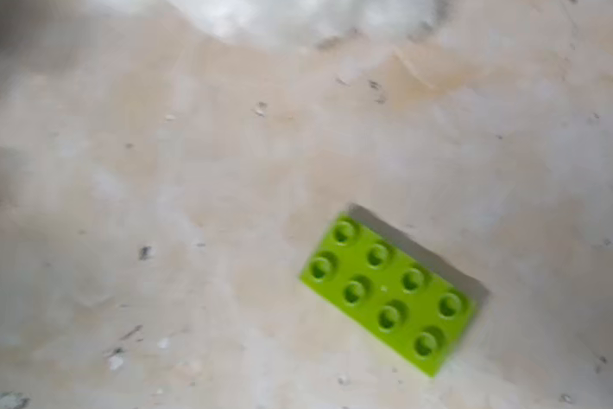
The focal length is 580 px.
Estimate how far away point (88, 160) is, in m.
0.281
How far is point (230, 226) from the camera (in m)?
0.253
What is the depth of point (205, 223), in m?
0.256
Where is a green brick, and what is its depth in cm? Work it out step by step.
Pixel: (363, 274)
Edge pixels: (318, 246), (456, 341)
Apparent size = sqrt((456 - 318)^2 + (341 - 246)^2) = 168 px
True size ≈ 6.0 cm
Depth = focal length * true size / apparent size = 580 * 6.0 / 168 = 20.7 cm
